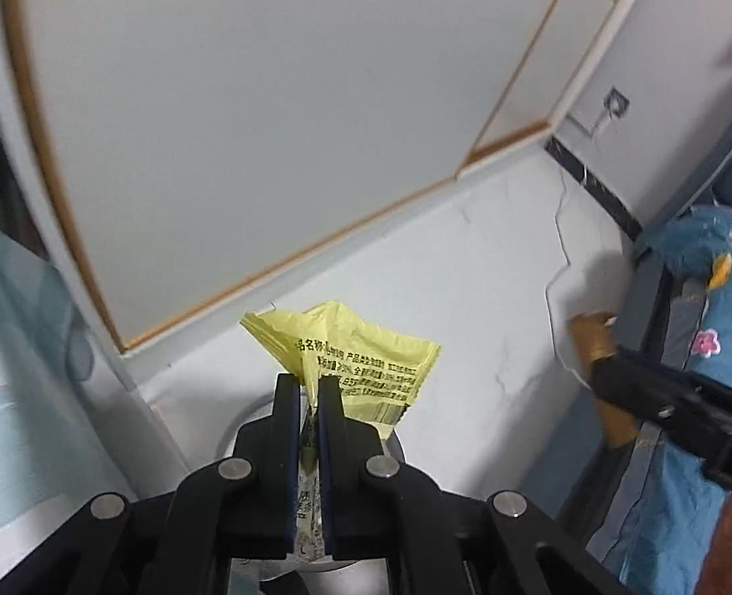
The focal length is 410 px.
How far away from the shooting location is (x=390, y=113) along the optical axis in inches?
19.13

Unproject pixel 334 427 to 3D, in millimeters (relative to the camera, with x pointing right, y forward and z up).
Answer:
(-7, 87, -29)

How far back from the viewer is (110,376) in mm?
547

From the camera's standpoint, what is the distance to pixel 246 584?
12.16 inches

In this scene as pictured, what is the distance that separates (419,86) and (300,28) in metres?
0.244

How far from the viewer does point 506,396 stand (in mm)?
771

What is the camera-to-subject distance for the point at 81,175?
0.768ft

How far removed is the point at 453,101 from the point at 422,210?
35.1 cm

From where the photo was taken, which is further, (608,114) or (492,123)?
(608,114)

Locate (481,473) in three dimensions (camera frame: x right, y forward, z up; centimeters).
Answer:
(21.7, 67.1, -31.5)

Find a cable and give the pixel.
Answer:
(567, 264)

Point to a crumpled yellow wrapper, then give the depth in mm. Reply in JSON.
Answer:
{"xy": [359, 360], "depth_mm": 131}

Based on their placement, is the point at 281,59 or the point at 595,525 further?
the point at 595,525

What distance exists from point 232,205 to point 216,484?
38.5cm

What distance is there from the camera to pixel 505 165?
1157mm

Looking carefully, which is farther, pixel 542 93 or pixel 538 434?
pixel 542 93

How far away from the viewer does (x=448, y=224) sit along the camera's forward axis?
0.968 m

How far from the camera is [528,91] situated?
32.06 inches

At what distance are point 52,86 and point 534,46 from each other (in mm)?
772
